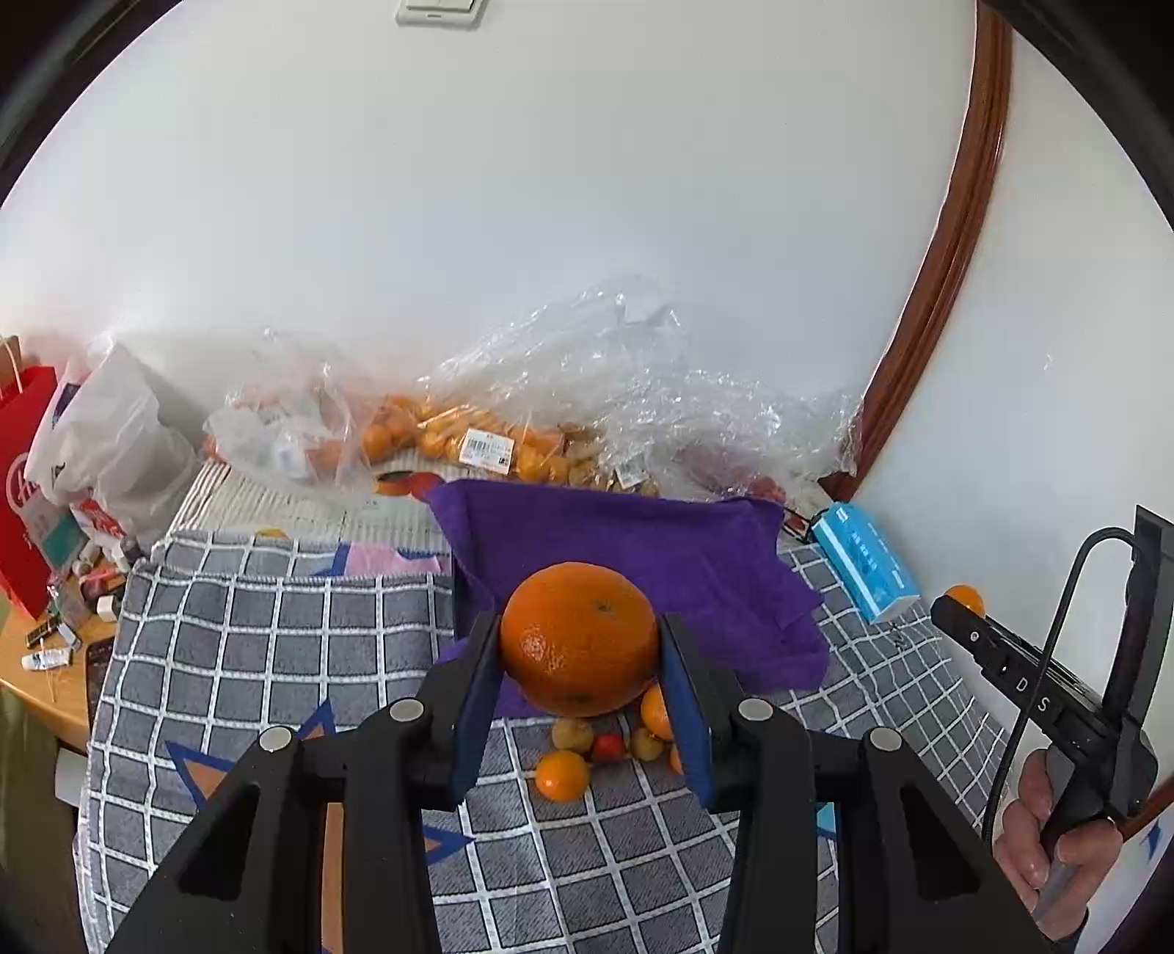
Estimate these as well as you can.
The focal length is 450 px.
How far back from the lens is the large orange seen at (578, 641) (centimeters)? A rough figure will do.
Around 10 centimeters.
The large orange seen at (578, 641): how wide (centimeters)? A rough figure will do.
I'd say 4 centimeters.
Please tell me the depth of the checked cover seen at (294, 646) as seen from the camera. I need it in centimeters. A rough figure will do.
The camera is 27 centimeters from the checked cover seen at (294, 646).
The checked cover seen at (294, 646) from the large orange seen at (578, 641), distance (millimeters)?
roughly 271 millimeters
